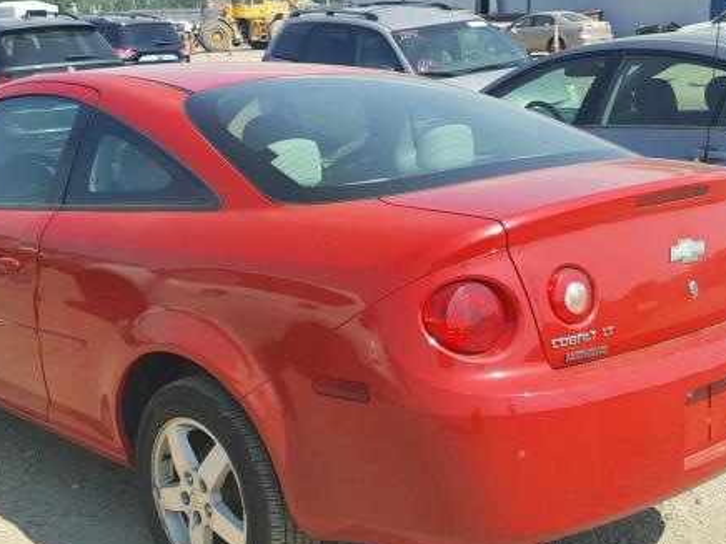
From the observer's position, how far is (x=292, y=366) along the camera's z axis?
104 inches

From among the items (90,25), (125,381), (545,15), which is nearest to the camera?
(125,381)

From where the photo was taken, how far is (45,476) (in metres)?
4.10

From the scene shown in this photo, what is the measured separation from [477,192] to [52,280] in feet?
4.84

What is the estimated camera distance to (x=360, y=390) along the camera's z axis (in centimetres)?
252

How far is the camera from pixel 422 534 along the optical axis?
8.33 feet

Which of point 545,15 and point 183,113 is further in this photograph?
point 545,15

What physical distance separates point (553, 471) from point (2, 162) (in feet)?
8.41

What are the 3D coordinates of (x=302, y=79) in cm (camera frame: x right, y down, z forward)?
(-21, -68, 370)

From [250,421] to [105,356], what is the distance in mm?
674

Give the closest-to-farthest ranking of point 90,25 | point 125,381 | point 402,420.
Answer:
point 402,420
point 125,381
point 90,25

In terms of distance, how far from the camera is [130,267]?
314cm

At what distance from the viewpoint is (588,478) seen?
253cm

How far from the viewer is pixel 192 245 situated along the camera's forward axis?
297cm

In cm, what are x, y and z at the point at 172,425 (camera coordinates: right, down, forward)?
(-57, 45, 307)

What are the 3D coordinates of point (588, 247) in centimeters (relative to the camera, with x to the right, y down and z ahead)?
(55, -6, 262)

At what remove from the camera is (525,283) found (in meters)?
2.50

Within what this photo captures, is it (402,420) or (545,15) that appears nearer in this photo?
(402,420)

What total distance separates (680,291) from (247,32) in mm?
45896

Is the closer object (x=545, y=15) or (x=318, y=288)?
(x=318, y=288)

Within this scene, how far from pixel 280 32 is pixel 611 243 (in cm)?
975

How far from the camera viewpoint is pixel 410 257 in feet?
8.19

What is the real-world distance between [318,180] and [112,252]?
716 millimetres
